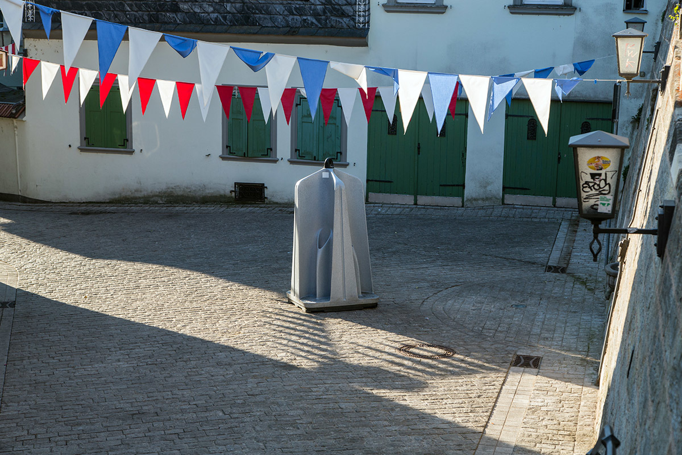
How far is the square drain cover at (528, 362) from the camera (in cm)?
729.7
